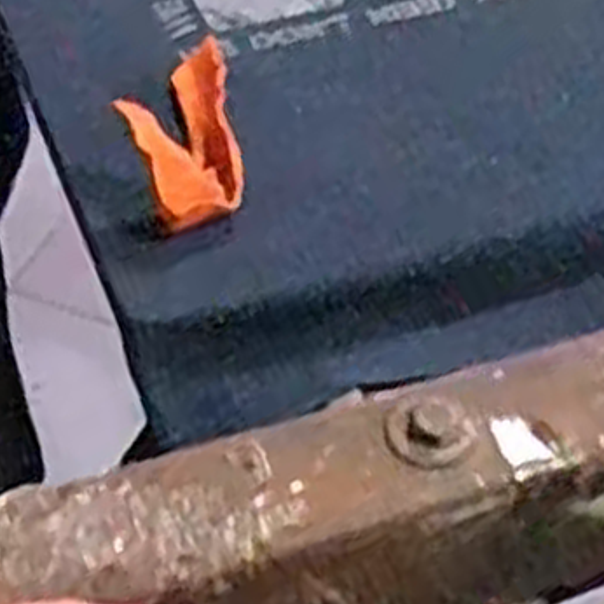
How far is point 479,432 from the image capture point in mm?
359

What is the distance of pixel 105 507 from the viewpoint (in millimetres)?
341

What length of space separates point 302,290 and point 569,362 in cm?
10.8

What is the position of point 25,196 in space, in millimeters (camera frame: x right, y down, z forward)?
(-205, -77, 1014)

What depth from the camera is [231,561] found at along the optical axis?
1.095 feet

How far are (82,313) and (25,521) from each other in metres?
0.767

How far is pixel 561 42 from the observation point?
0.542m

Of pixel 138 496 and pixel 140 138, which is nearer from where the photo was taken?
pixel 138 496

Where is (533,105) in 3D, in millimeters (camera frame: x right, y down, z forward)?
(85, -72, 510)

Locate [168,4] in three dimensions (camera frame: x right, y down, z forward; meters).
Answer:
(-0.055, -0.123, 0.562)

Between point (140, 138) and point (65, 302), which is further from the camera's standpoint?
point (65, 302)

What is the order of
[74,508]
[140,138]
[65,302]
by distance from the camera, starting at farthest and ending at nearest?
[65,302] > [140,138] > [74,508]

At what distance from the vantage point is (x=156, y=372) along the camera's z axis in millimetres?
453

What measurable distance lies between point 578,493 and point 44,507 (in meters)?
0.135

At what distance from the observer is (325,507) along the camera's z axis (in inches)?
13.61

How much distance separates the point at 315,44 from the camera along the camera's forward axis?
53.7cm

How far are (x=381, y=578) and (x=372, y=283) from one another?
12.7 cm

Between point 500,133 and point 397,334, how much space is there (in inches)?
3.48

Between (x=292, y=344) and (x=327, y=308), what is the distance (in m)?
0.017

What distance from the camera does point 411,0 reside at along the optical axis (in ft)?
1.852

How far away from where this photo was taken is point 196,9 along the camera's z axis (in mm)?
556

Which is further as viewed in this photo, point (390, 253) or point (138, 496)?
point (390, 253)

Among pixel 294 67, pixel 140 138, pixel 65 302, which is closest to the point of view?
pixel 140 138
